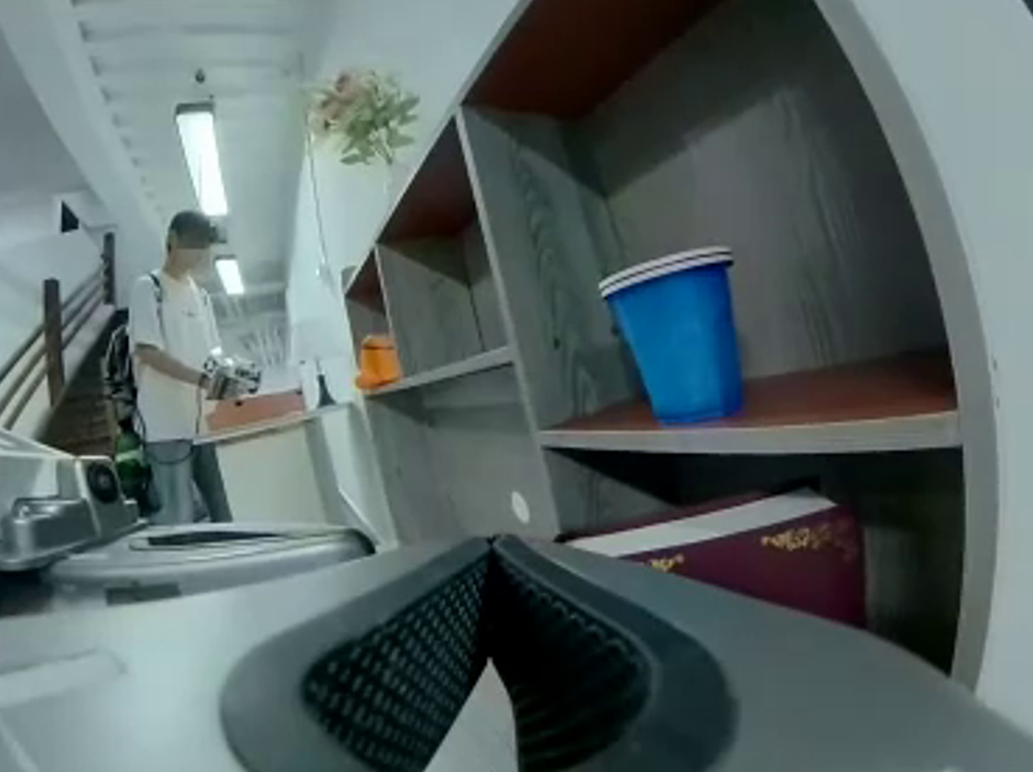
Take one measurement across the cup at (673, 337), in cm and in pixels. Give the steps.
Real span ≈ 5.8 cm
Edges: (626, 341), (735, 332)
Span in the image = sqrt((735 - 626)^2 + (341 - 332)^2) = 109 px
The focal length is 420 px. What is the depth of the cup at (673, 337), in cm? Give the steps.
Depth = focal length * real span / span in the image = 420 * 5.8 / 109 = 22.3 cm
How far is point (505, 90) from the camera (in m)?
0.33
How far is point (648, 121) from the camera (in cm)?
33.0
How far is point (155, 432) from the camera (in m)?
1.26
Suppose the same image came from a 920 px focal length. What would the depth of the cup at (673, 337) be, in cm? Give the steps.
Depth = focal length * real span / span in the image = 920 * 5.8 / 109 = 49.0 cm
